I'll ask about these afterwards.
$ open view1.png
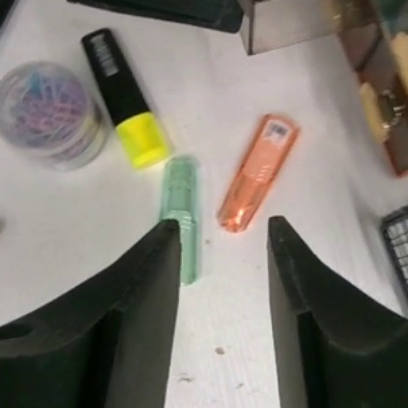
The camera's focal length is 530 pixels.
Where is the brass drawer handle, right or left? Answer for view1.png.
right

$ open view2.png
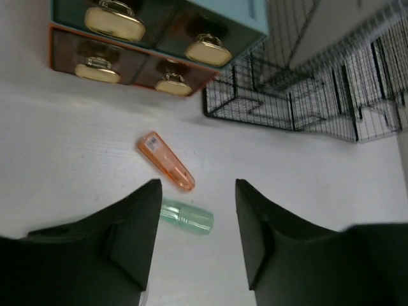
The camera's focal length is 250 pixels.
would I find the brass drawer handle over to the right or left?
left

